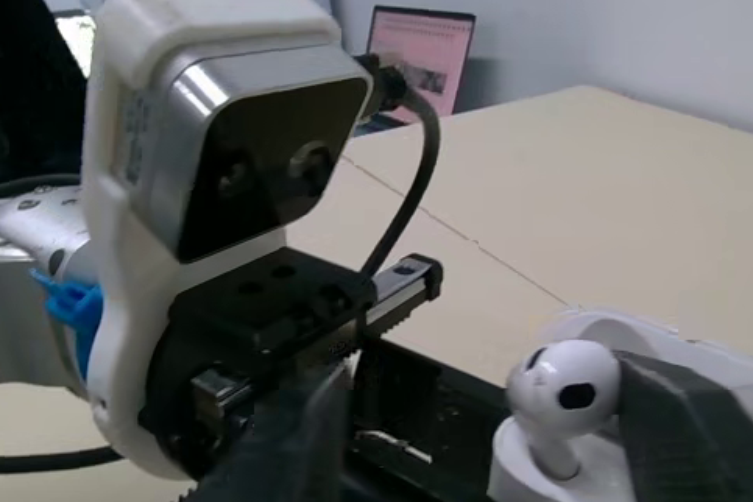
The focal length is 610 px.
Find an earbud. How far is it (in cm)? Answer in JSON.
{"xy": [562, 392], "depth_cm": 9.1}
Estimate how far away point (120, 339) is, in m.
0.134
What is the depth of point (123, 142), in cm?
11.2
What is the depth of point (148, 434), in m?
0.141
